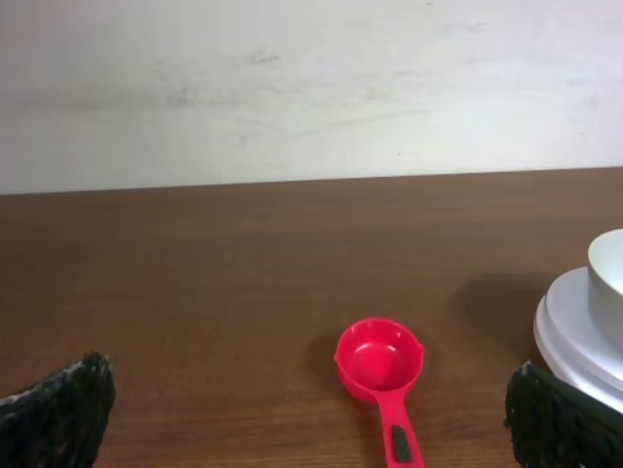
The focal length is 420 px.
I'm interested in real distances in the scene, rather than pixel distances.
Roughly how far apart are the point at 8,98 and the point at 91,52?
0.460 feet

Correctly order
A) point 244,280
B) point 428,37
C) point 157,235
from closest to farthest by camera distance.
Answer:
point 244,280
point 157,235
point 428,37

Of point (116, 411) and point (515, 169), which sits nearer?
point (116, 411)

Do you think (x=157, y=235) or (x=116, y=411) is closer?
(x=116, y=411)

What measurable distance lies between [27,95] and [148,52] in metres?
0.182

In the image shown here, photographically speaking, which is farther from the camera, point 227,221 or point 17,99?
point 17,99

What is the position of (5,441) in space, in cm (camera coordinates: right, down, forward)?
(-4.7, 3.2, 6.4)

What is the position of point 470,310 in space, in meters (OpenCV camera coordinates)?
(0.136, 0.065, 0.358)

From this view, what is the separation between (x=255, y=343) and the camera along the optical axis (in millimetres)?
337

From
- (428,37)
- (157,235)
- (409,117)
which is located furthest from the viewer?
(409,117)

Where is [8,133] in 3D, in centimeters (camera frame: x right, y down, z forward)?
(-43.2, -14.4, 60.2)

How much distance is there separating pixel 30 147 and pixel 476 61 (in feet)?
2.105

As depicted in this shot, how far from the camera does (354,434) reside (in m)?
0.263

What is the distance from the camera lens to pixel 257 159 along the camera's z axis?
626mm

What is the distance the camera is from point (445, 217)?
0.506 m

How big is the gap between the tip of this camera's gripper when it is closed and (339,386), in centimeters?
21.5

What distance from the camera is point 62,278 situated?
1.413 feet

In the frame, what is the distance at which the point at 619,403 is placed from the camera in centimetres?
24.9

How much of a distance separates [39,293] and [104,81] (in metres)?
0.307

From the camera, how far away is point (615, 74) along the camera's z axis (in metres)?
0.567

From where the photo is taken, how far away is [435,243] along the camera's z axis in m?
0.453

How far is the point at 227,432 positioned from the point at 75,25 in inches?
20.97

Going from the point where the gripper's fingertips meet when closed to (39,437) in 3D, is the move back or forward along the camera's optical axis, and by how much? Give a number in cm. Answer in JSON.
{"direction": "back", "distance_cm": 2.4}

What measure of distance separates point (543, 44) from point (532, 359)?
1.459ft

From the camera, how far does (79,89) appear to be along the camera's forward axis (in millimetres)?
573

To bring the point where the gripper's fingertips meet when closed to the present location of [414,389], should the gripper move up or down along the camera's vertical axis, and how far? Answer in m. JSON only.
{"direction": "down", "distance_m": 0.074}

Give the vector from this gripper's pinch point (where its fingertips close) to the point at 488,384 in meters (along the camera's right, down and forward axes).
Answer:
(0.123, 0.071, 0.195)
